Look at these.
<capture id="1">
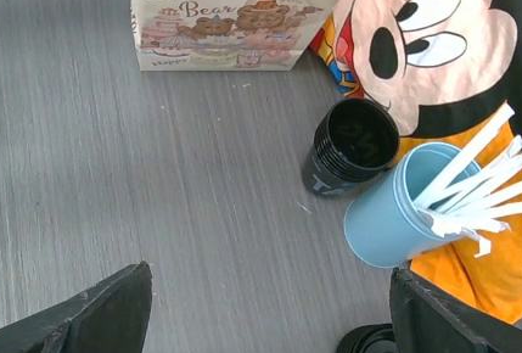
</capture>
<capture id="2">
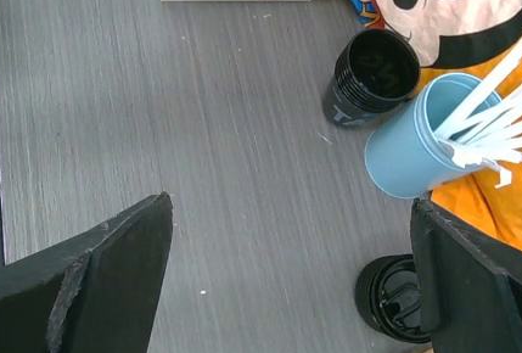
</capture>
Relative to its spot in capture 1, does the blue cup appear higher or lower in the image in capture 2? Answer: higher
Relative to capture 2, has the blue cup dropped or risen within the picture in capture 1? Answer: dropped
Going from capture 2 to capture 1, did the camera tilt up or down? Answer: up
